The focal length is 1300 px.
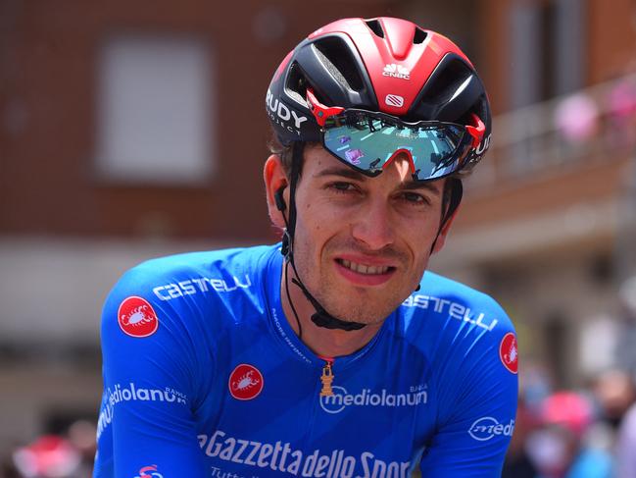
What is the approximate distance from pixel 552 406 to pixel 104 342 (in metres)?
5.77

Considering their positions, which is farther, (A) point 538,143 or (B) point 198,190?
(B) point 198,190

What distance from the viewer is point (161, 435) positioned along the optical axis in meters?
3.36

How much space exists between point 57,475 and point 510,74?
1085 cm

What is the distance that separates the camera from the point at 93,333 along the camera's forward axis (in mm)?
19422

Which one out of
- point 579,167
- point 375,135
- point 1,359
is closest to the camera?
point 375,135

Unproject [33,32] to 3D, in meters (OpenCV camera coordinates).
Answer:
(-4.42, -3.20, 20.19)

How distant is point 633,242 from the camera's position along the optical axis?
475 inches

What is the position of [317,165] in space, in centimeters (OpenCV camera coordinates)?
(0, -20, 346)

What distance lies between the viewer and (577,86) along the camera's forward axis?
17.4 meters

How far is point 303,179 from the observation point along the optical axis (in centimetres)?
351

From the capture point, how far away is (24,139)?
20344mm

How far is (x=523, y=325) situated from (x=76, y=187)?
24.4 ft

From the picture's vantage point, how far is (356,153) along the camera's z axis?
11.0ft

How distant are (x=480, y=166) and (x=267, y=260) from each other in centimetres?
1507

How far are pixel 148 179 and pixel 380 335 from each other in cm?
1691

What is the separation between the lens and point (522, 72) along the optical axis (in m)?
18.9

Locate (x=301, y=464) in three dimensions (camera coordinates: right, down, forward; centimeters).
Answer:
(-5, 63, 362)

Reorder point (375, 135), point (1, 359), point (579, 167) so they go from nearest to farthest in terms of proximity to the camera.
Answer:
point (375, 135) < point (579, 167) < point (1, 359)

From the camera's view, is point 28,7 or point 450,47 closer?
point 450,47

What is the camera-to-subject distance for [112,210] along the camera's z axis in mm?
20438

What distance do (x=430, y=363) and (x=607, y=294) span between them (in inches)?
517

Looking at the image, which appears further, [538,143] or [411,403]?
[538,143]
